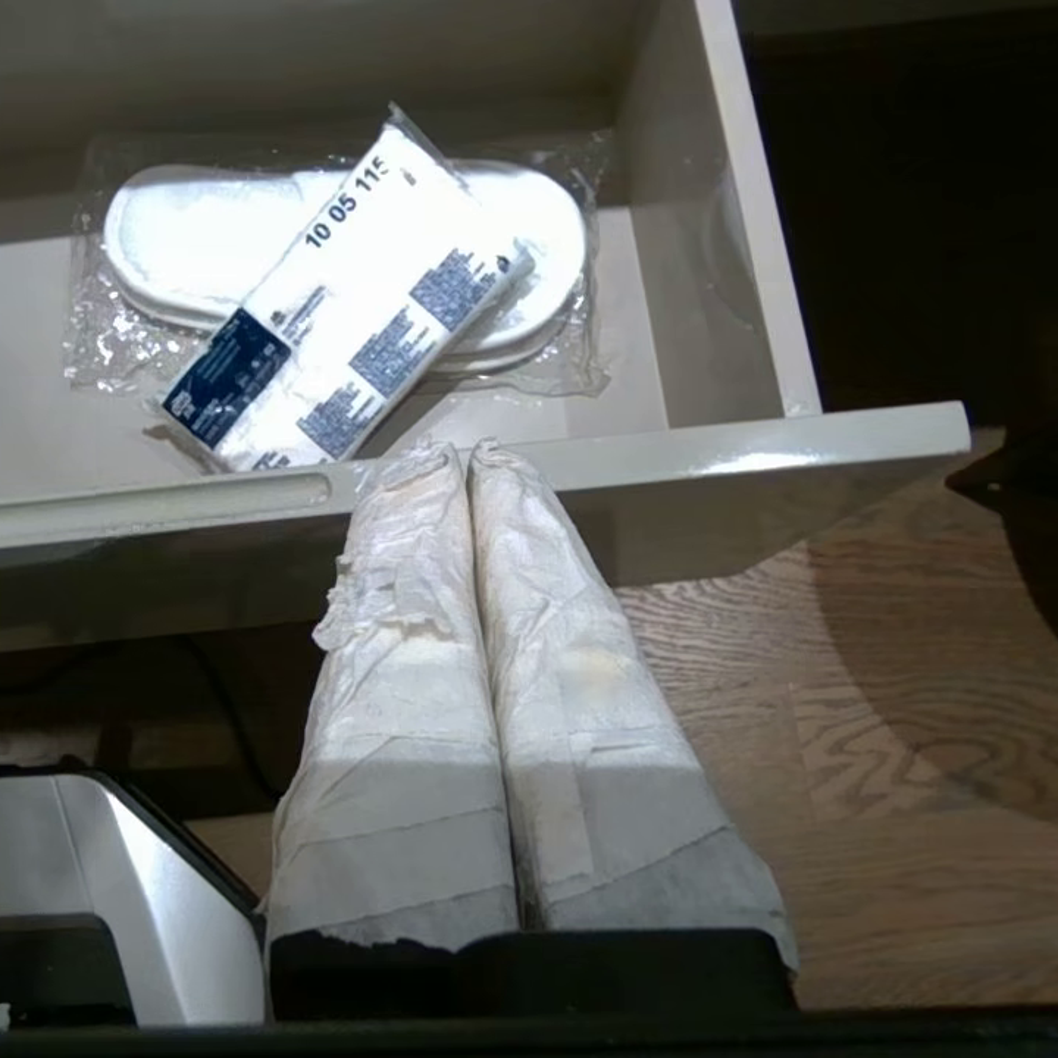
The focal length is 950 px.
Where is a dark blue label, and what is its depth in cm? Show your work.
Pixel: (243, 357)
Edge pixels: (186, 428), (266, 328)
Span in the image = sqrt((266 - 186)**2 + (428 - 328)**2) = 128 px
Actual span ~ 6.5 cm
Distance = focal length * actual span / span in the image = 950 * 6.5 / 128 = 48.2 cm
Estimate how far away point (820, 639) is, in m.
0.84
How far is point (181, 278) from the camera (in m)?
0.51
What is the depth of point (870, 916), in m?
0.81
